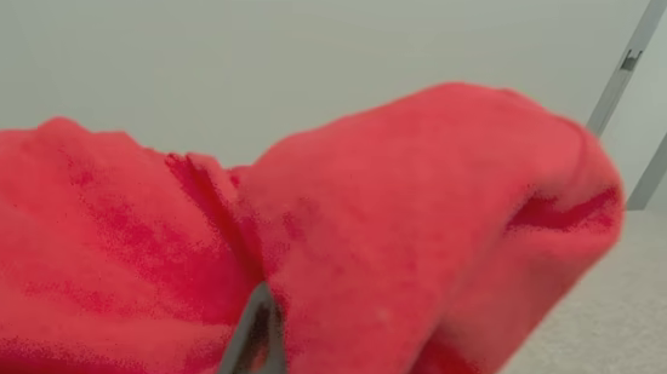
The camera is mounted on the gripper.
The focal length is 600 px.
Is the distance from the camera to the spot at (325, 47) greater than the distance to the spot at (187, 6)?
Yes
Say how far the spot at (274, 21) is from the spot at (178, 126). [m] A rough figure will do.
0.14
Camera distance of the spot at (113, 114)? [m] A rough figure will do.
0.57
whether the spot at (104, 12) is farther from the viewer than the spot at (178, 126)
No
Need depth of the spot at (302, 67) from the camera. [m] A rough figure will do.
0.67
